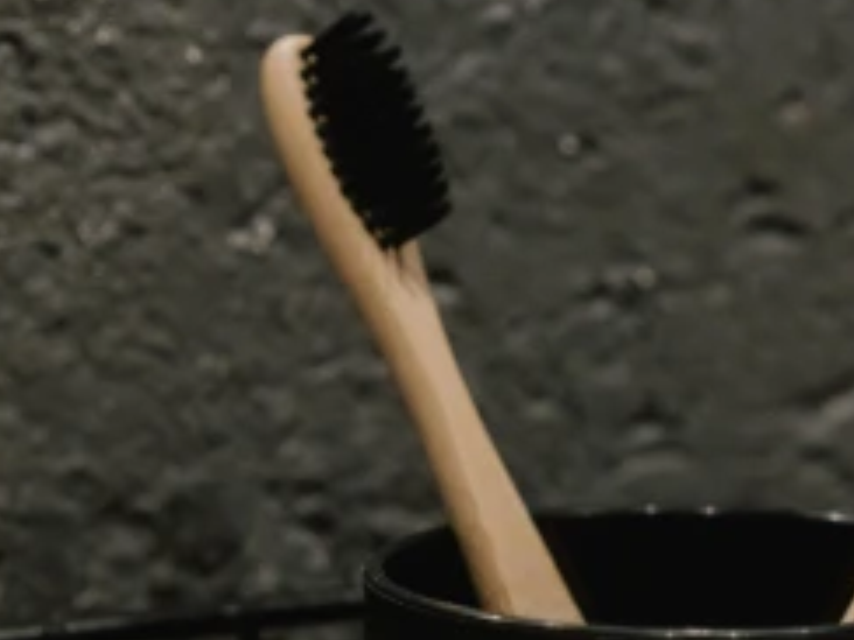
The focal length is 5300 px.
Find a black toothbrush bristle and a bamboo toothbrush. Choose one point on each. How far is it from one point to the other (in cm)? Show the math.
Black toothbrush bristle: pixel (376, 131), depth ≈ 61.0 cm
Bamboo toothbrush: pixel (383, 267), depth ≈ 60.9 cm
Difference across the image ≈ 1.6 cm
Depth difference = 61.0 - 60.9 = 0.1 cm
Distance = √(difference across the image² + depth difference²) = √(1.6² + 0.1²) = 1.6 cm
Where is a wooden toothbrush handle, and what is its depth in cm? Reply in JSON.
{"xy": [467, 456], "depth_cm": 61.1}
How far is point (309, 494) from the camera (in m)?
0.68
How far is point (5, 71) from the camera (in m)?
0.65
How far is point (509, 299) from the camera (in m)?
0.69
